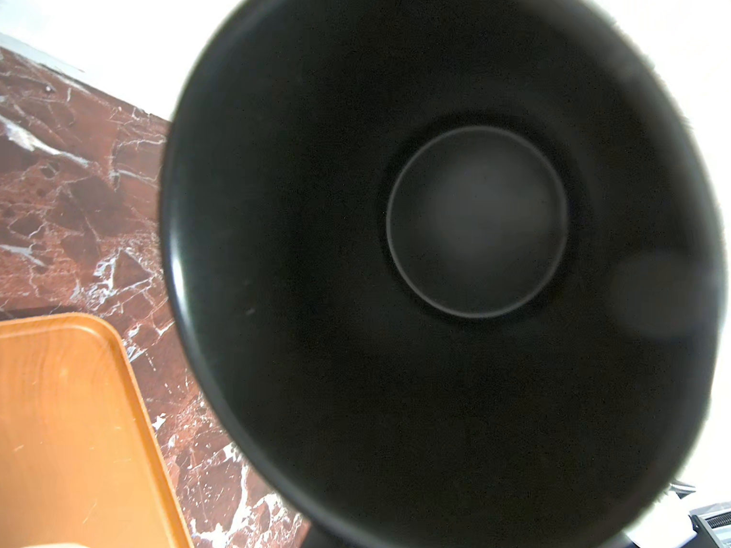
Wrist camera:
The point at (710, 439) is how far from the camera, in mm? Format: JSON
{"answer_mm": 567}
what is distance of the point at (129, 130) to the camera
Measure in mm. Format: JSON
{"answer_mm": 464}
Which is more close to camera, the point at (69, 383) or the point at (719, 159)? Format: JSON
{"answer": "point at (69, 383)"}
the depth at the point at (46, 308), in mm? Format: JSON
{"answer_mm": 307}
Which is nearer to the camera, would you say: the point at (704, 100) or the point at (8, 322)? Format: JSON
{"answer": "point at (8, 322)"}
